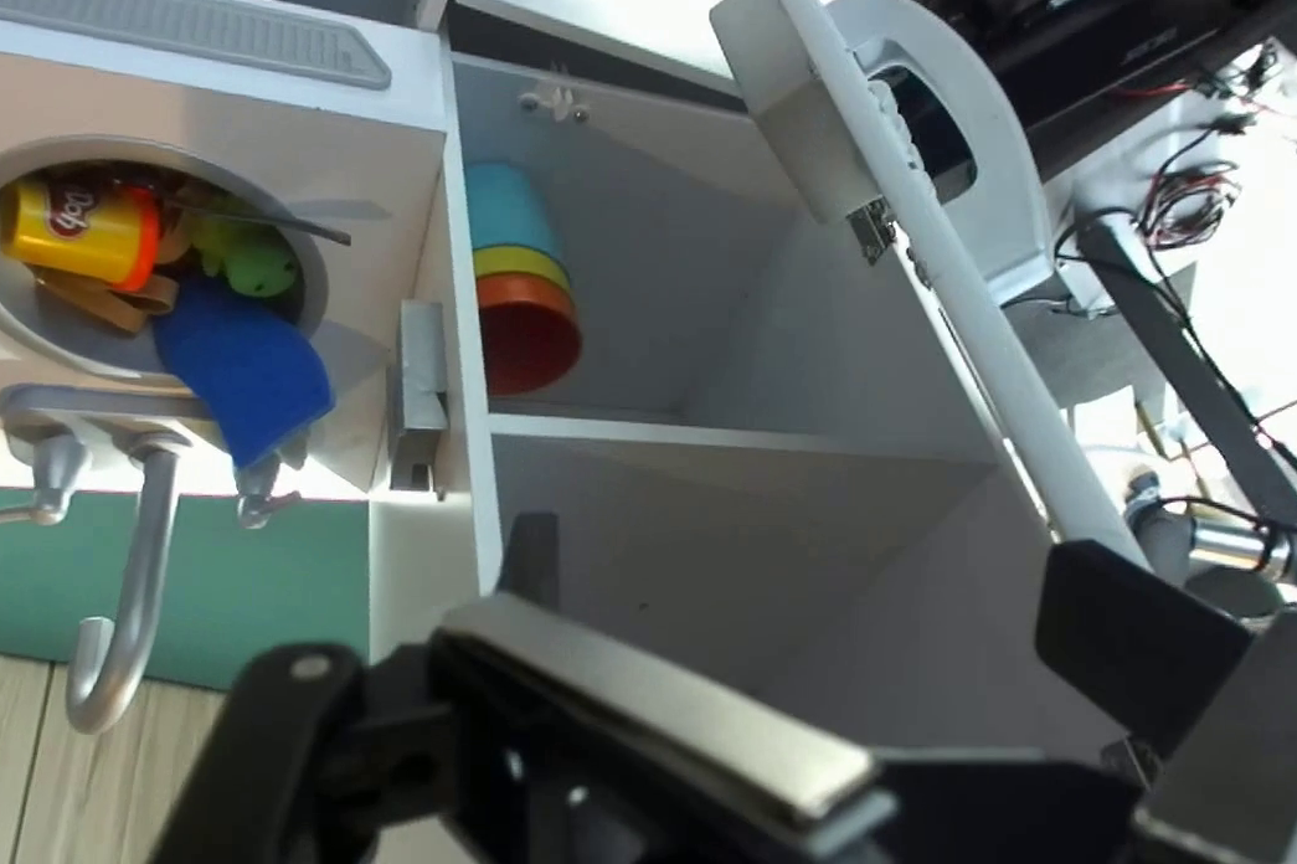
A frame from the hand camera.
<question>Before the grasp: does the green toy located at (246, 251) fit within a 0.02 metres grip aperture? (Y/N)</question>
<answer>N</answer>
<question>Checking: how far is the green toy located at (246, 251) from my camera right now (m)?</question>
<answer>Its depth is about 0.445 metres.</answer>
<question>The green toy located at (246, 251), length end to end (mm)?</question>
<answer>51 millimetres.</answer>
